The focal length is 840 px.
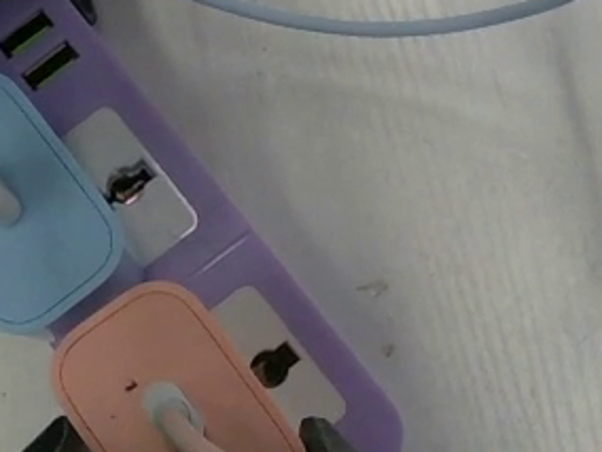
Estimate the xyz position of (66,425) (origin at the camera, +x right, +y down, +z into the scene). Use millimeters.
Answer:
(-38, 32, 131)

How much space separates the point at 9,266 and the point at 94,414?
27 millimetres

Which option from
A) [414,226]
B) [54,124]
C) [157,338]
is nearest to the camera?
[157,338]

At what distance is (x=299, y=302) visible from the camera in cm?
17.3

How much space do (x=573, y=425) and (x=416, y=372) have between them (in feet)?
0.121

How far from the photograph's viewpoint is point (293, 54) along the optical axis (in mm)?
210

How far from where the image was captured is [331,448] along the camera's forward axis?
12.3 centimetres

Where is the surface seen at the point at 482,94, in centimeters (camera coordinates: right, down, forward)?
(4.1, -3.0, 20.5)

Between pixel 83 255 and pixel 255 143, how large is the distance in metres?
0.085

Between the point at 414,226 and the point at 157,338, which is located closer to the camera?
the point at 157,338

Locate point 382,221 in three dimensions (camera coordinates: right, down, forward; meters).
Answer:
(0.019, 0.000, 0.203)

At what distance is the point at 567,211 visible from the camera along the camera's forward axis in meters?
0.199

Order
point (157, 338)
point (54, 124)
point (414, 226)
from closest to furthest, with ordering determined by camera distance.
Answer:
point (157, 338), point (54, 124), point (414, 226)

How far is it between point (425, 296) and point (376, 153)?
36 mm

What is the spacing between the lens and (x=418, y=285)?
0.657 ft

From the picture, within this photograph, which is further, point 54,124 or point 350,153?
point 350,153

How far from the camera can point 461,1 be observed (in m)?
0.208

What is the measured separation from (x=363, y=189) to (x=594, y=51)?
0.196ft

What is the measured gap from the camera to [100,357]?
12.9 cm

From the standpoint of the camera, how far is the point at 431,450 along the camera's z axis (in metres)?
0.195

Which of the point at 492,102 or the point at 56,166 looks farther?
the point at 492,102

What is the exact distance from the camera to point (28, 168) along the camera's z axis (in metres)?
0.132

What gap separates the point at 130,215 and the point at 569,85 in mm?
104
